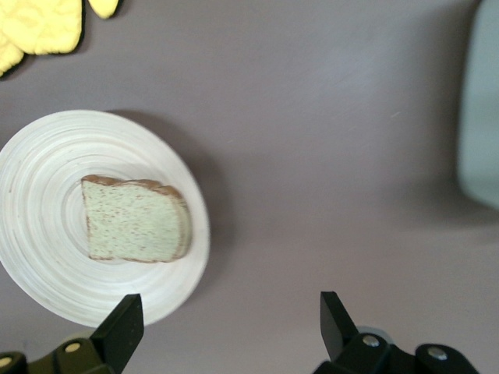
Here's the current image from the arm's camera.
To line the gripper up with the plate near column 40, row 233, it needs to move 283 millimeters left.
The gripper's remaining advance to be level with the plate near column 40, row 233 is 255 millimeters.
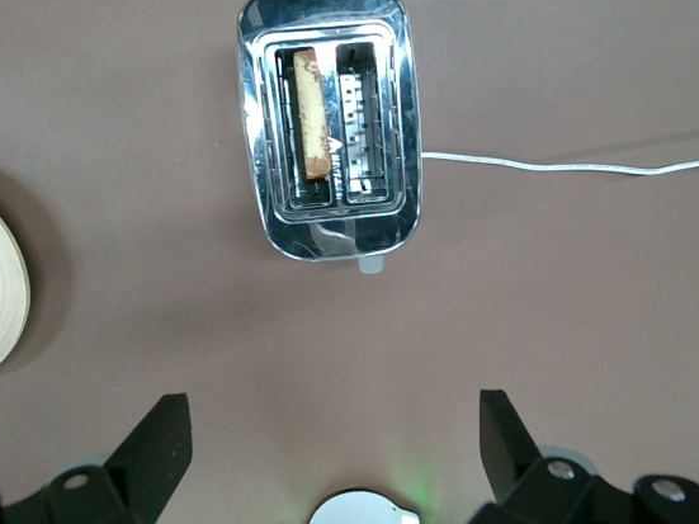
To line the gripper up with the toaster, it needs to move 23 millimeters left.
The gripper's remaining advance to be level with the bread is 283 millimeters.
